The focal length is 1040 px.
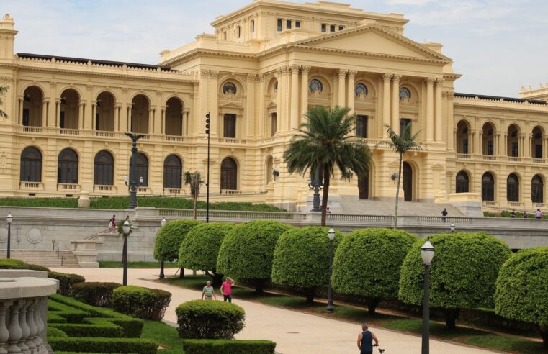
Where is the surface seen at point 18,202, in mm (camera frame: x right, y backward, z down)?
(-19169, -78000, 1917)

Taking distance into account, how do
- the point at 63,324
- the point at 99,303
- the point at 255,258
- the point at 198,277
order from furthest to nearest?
1. the point at 198,277
2. the point at 255,258
3. the point at 99,303
4. the point at 63,324

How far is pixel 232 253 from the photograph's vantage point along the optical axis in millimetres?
51562

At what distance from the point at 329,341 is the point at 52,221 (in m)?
39.7

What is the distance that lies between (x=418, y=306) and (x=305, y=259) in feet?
22.1

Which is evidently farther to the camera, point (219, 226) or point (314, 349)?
point (219, 226)

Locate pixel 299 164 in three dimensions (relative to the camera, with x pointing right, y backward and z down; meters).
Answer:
(1.67, -69.06, -0.84)

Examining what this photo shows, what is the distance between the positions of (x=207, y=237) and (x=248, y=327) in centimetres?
1780

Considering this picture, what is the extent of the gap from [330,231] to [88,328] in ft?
69.5

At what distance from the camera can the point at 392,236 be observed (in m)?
44.1

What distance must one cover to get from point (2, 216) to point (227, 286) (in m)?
30.9

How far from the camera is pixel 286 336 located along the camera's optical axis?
35812 millimetres

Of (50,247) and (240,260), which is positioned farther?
(50,247)

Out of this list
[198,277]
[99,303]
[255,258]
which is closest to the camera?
[99,303]

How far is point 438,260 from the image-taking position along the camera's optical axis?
39.5 meters

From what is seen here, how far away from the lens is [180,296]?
49.6m

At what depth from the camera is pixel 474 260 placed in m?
38.8

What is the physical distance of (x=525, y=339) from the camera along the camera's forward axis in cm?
3662

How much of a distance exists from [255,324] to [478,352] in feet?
30.7

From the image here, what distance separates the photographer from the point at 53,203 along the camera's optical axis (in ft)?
259

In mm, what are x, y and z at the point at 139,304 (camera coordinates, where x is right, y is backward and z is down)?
(-4786, -36969, 4543)

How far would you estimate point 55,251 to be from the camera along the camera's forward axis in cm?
6675

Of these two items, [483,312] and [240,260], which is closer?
[483,312]
